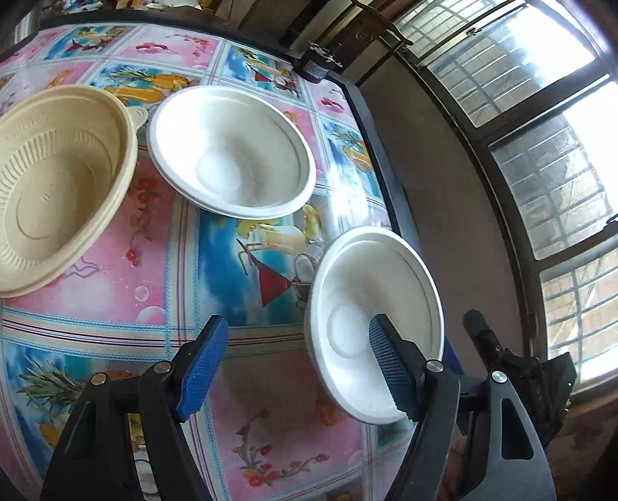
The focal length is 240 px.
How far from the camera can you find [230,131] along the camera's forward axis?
0.188 metres

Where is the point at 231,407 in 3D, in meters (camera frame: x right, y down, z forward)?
(-0.049, 0.102, 0.127)

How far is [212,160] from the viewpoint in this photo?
0.597 feet

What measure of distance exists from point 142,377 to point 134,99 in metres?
0.234

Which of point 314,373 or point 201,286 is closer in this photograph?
point 201,286

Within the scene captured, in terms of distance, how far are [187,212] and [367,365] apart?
0.197m

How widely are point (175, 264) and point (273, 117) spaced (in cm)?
14.8

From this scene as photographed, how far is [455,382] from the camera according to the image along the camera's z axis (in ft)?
0.204

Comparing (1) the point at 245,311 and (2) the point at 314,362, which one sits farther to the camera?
(1) the point at 245,311

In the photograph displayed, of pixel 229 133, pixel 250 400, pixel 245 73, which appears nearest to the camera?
pixel 250 400

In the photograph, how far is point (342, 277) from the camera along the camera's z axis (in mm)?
209

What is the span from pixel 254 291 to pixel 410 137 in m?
1.207

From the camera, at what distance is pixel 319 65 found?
317 mm

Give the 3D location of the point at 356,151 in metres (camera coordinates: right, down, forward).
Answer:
(0.069, -0.140, 0.319)

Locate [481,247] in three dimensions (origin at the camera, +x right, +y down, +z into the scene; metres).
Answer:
(0.692, -0.015, 0.788)

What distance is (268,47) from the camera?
1.039 feet

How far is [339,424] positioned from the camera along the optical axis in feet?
0.540

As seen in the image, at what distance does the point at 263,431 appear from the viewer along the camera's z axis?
132 millimetres

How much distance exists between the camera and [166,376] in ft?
0.206

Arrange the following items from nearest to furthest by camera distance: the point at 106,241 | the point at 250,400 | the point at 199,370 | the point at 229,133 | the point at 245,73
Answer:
the point at 199,370, the point at 106,241, the point at 250,400, the point at 229,133, the point at 245,73

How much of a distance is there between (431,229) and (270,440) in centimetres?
106.7

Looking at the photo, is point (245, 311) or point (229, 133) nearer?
point (245, 311)

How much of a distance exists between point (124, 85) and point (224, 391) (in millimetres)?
290
